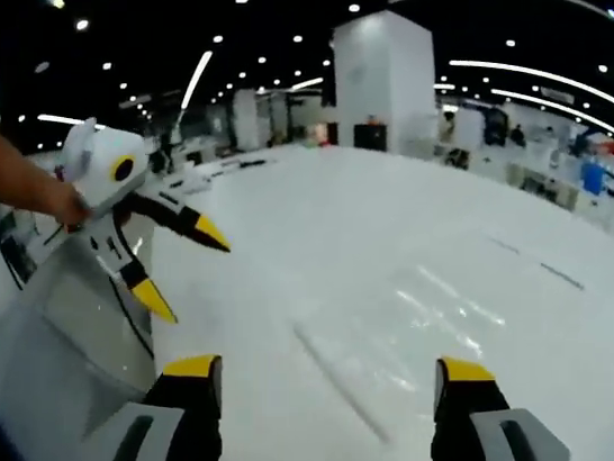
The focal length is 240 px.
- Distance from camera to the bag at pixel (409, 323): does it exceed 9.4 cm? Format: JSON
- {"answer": true}
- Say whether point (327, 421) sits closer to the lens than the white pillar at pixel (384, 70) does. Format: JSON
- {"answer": true}
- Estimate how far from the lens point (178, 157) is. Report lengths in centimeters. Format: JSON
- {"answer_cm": 426}
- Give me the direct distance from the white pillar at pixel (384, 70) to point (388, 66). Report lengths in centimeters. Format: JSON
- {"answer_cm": 7}
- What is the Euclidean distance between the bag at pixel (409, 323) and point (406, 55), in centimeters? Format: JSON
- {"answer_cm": 288}
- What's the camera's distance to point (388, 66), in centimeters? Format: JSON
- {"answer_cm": 199}
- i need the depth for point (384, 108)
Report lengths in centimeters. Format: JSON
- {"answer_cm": 225}
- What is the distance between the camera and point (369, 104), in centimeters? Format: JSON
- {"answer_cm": 240}
